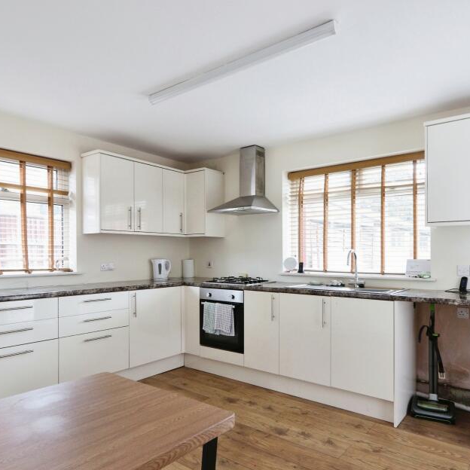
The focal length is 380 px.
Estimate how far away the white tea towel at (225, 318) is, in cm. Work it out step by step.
Endpoints: (224, 304), (224, 335)
Actual span ≈ 31.5 cm
Apparent span = 335 - 304 = 31 px
Depth = focal length * actual span / apparent span = 380 * 31.5 / 31 = 386.1 cm
